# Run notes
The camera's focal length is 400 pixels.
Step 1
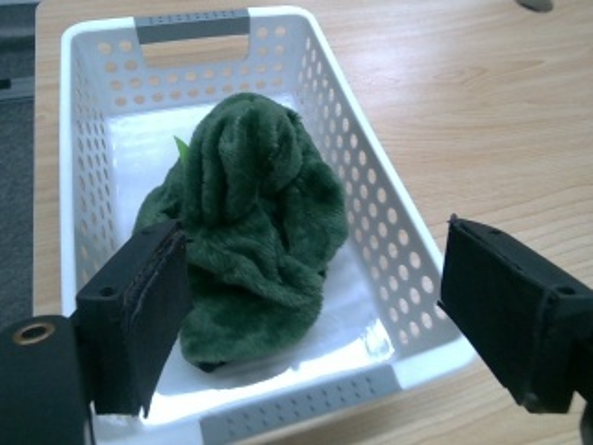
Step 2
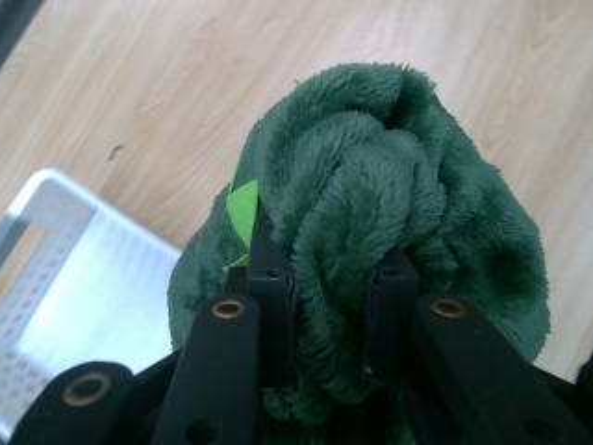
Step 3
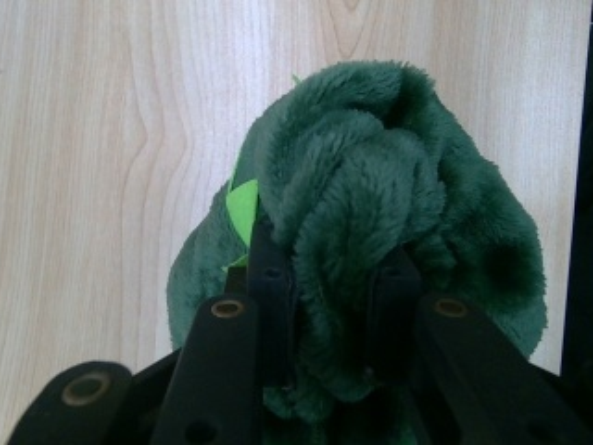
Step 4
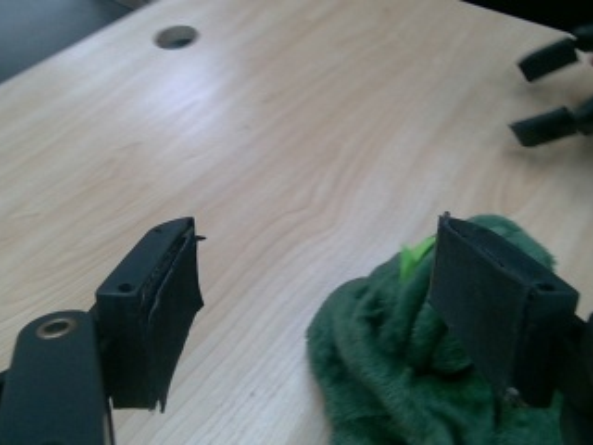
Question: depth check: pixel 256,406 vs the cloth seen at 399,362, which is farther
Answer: Pixel 256,406.

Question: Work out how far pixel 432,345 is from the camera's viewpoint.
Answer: 0.164 m.

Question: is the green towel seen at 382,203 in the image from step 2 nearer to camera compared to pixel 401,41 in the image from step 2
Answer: Yep.

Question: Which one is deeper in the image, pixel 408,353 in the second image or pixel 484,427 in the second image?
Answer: Pixel 408,353 in the second image.

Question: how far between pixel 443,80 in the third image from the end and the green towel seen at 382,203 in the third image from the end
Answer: 0.316 m.

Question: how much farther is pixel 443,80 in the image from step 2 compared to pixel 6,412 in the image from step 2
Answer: 0.074 m.

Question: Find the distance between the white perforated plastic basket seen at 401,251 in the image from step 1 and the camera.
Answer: 0.226 m.

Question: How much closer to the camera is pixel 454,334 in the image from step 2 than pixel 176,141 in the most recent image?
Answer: 0.279 m.

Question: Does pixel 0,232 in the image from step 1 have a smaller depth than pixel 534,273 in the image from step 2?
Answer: Nope.

